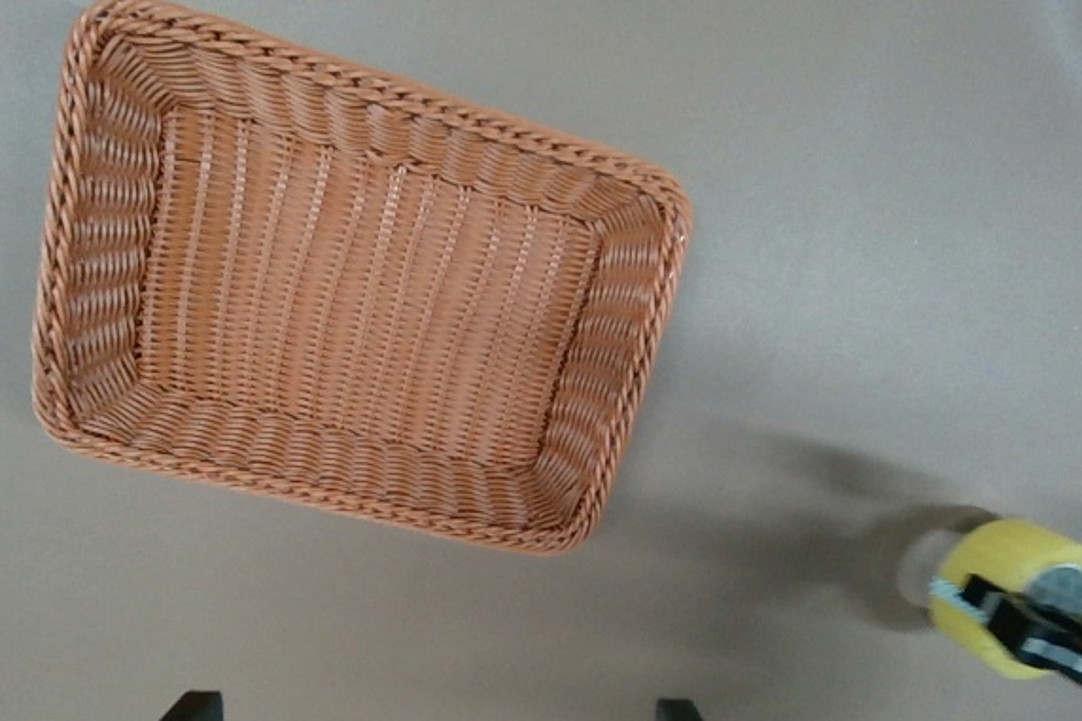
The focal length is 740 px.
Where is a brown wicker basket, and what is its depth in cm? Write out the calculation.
Pixel: (67, 282)
Endpoints: (48, 211), (653, 351)
Span in the image = √((653 - 48)² + (351 - 211)²) = 621 px
True span ≈ 34.2 cm
Depth = focal length × true span / span in the image = 740 × 34.2 / 621 = 40.8 cm
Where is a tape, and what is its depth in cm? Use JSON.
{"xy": [1001, 576], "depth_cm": 52.4}
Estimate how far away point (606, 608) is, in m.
0.569
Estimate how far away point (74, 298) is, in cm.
40.8
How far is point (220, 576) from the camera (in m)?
0.523
